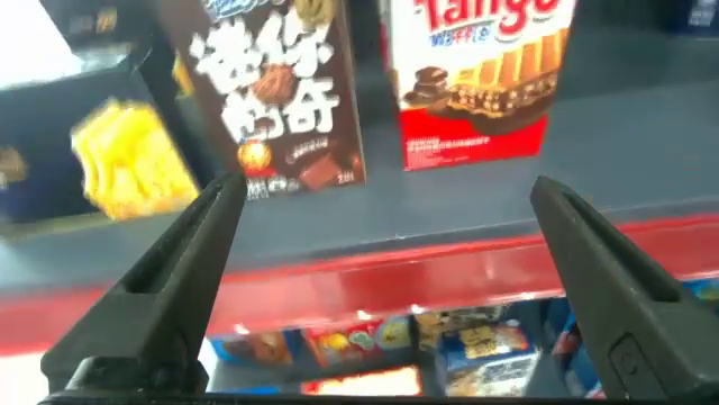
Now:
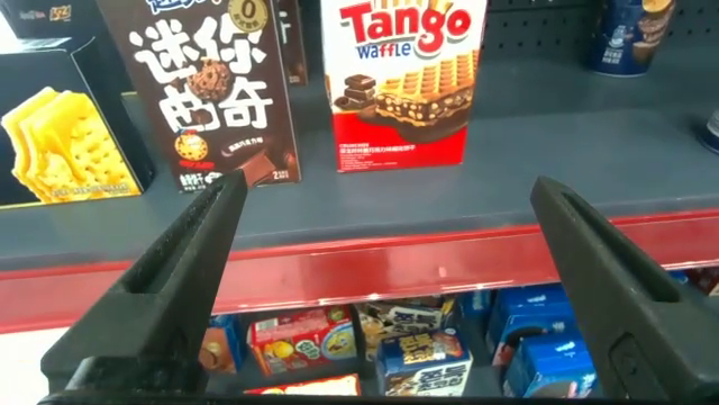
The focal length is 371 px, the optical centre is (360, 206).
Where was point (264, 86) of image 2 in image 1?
[330, 87]
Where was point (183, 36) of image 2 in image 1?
[245, 42]
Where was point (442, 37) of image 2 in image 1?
[525, 17]
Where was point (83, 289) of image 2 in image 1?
hidden
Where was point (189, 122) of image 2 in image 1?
[252, 131]
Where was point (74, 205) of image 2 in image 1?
[142, 221]
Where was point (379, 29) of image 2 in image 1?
[455, 14]
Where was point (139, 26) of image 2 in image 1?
[201, 36]
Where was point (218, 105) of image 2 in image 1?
[282, 111]
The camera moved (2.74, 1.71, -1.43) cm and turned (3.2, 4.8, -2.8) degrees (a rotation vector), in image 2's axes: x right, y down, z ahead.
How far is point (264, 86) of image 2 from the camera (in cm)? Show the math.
Same point in image 1: (330, 87)
Lens distortion: small
Without the rotation = (330, 87) rotated by (-3.2, -4.8, 2.8) degrees = (305, 106)
Shift in x = 305 - 264 = 41 px
Pixels from centre = 305 - 360 = -55 px
Depth = (focal length * move right - pixels from centre * move ahead) / shift = (371 * 2.74 - (-55) * (-1.43)) / 41 = (1016.54 - 78.65) / 41 = 937.89 / 41 = 22.9 cm
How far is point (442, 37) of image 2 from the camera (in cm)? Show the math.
Same point in image 1: (525, 17)
Lens distortion: small
Without the rotation = (525, 17) rotated by (-3.2, -4.8, 2.8) degrees = (493, 55)
Shift in x = 493 - 442 = 51 px
Pixels from centre = 493 - 360 = 133 px
Depth = (focal length * move right - pixels from centre * move ahead) / shift = (371 * 2.74 - 133 * (-1.43)) / 51 = (1016.54 - (-190.19)) / 51 = 1206.73 / 51 = 23.7 cm
